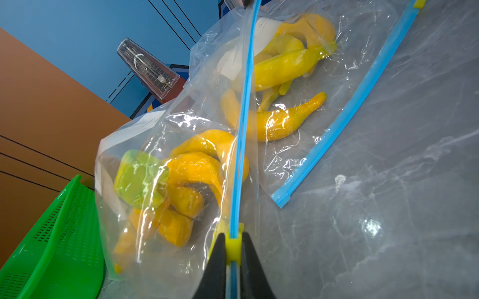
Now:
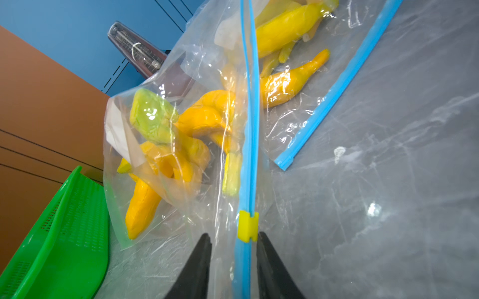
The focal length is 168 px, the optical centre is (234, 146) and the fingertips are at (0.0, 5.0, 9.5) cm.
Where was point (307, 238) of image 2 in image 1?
[309, 264]
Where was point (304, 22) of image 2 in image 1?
[303, 63]
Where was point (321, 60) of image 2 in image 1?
[319, 101]
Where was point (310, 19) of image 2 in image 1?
[309, 61]
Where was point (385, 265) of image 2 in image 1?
[384, 296]
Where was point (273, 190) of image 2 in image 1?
[276, 214]
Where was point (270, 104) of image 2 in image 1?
[268, 138]
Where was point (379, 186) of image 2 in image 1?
[378, 217]
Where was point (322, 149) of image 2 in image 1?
[323, 176]
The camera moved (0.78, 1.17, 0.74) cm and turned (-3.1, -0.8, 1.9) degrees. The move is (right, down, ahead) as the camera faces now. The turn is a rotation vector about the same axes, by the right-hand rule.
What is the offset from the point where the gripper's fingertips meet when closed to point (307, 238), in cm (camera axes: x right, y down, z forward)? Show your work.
In image 1: (309, 264)
Lens distortion: small, but non-square pixels can throw off triangulation
Depth ~ 12.0 cm
Right of the camera ~ 5.2 cm
Down from the camera ~ 6.1 cm
Offset = (right, down, depth) - fingertips = (5.2, 6.1, 12.0) - (0.0, 5.0, 9.5) = (5.2, 1.1, 2.5) cm
Between the fingers? no
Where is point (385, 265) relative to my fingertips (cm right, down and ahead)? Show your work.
In image 1: (384, 296)
Lens distortion: small, but non-square pixels can throw off triangulation
Depth ~ 9.1 cm
Right of the camera ~ 8.2 cm
Down from the camera ~ 6.1 cm
Offset = (right, down, depth) - fingertips = (8.2, 6.1, 9.1) - (0.0, 5.0, 9.5) = (8.2, 1.1, -0.4) cm
Between the fingers? no
